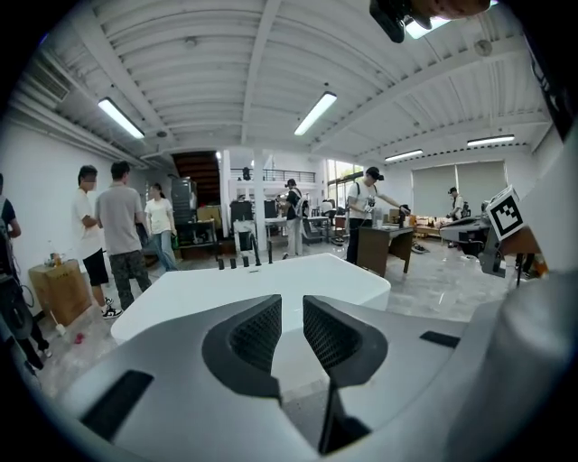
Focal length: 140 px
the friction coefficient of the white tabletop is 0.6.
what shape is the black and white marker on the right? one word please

square

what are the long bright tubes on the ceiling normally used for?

lighting up the room

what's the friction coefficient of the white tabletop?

the white tabletop's friction coefficient is 0.6.

Need the farther of the point at 286,330 and the spot @ 227,290 from the camera.

The spot @ 227,290

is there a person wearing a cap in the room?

yes, there is

